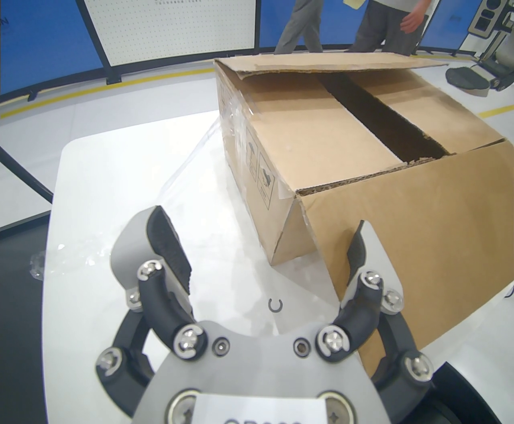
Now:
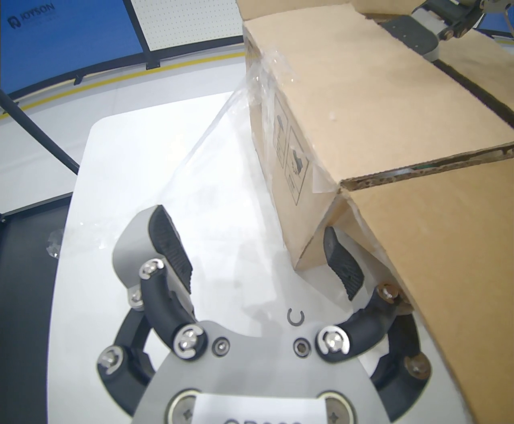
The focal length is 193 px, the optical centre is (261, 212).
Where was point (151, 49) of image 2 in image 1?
[111, 64]
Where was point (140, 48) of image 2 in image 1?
[100, 63]
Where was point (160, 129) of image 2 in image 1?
[135, 149]
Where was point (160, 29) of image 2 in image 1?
[121, 45]
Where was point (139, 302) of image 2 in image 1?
on the gripper
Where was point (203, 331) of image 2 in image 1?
on the gripper
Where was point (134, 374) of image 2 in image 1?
on the gripper
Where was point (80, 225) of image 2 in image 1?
[62, 246]
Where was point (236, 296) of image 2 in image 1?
[222, 293]
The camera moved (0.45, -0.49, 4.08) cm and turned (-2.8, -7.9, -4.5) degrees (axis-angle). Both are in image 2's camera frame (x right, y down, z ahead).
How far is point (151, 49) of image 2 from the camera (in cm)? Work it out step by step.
Same point in image 1: (111, 64)
Lens distortion: too large to triangulate
Depth ≈ 169.9 cm
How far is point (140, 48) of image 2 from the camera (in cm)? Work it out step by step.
Same point in image 1: (100, 63)
Lens distortion: too large to triangulate
Depth ≈ 166.6 cm
